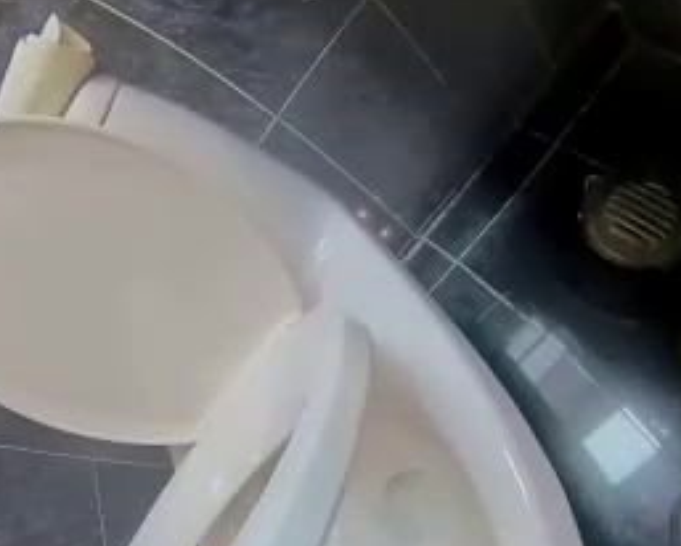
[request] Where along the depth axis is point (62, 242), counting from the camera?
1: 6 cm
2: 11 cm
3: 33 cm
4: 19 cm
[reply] 3
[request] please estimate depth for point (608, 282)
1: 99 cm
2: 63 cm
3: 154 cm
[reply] 2
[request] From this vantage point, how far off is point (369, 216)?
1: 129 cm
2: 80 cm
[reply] 2
